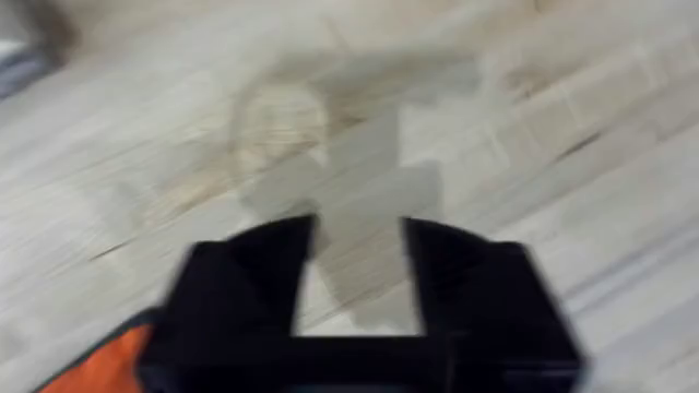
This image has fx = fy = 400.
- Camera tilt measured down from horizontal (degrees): 81 deg
